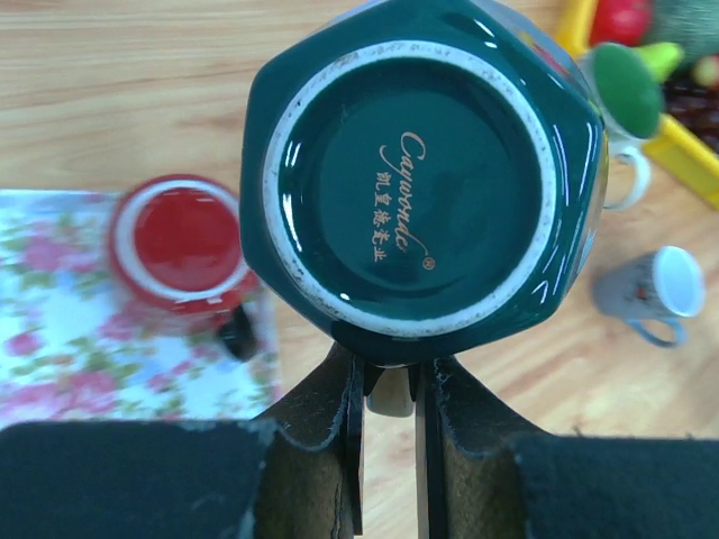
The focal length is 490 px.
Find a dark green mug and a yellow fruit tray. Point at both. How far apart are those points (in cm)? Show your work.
Dark green mug: at (424, 163), depth ≈ 8.6 cm
Yellow fruit tray: at (675, 148), depth ≈ 59.8 cm
Difference in the image plane ≈ 36.6 cm
Depth difference = 59.8 - 8.6 = 51.2 cm
Total distance = sqrt(difference in the image plane^2 + depth difference^2) = sqrt(36.6^2 + 51.2^2) = 62.9 cm
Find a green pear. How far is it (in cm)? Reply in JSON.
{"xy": [662, 55], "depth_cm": 54.8}
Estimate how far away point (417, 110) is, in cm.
8.4
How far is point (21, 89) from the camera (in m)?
0.322
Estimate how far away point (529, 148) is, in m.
0.082
